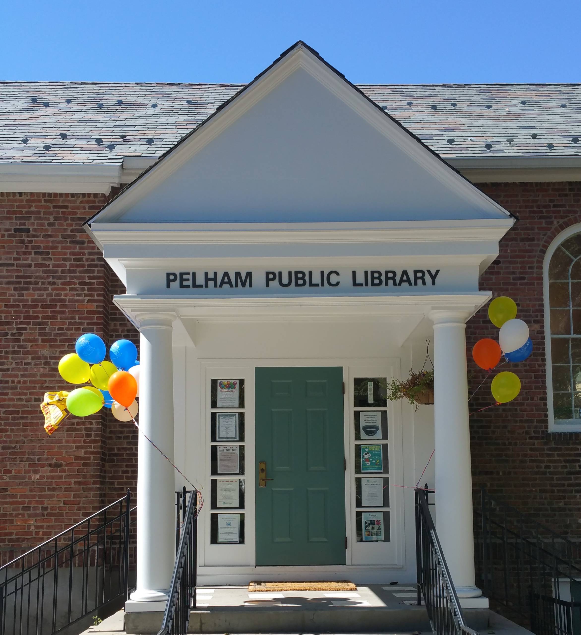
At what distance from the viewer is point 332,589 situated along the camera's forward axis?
776 cm

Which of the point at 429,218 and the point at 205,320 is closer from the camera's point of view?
the point at 429,218

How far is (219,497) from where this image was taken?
8578mm

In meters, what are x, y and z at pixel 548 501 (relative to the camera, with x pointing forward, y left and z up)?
(8.95, -3.13, -2.24)

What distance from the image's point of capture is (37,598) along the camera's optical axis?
7266 mm

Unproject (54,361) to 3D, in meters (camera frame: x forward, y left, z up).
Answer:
(8.93, 2.86, -0.54)

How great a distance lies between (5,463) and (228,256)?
13.7 feet

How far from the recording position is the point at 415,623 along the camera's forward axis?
669 centimetres

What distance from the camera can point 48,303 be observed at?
9.02m

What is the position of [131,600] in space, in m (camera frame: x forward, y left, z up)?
(6.28, 1.35, -2.41)

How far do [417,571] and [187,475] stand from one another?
112 inches

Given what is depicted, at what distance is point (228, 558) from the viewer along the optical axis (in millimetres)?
8375

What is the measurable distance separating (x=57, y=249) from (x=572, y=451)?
6808 millimetres

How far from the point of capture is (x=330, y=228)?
6.56 metres

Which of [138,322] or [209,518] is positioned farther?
[209,518]

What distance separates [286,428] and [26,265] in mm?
3763

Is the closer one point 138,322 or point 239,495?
point 138,322

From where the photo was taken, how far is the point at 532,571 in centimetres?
816

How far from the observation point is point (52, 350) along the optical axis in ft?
29.3

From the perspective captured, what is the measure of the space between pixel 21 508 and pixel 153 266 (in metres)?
3.86

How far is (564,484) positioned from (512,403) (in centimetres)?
114
